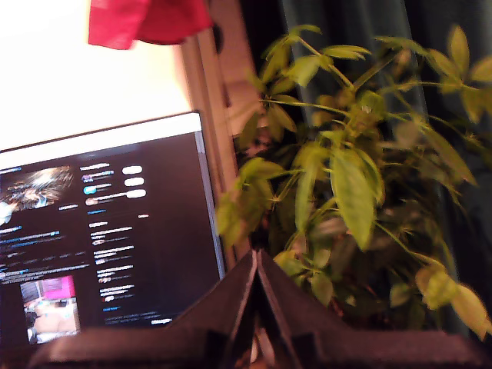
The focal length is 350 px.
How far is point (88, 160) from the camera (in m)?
0.541
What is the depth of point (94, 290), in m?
0.538
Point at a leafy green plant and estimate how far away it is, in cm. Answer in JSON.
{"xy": [346, 185], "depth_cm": 40.5}
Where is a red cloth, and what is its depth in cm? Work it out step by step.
Position in the image: (147, 18)
Edges: (88, 24), (210, 24)
Size in pixels = 210 - 88 = 122 px
Physical size ≈ 18.9 cm
Depth = focal length · physical size / size in pixels = 350 · 18.9 / 122 = 54.2 cm
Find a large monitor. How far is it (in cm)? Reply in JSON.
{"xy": [108, 231], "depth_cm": 53.6}
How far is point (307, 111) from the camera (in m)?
0.587
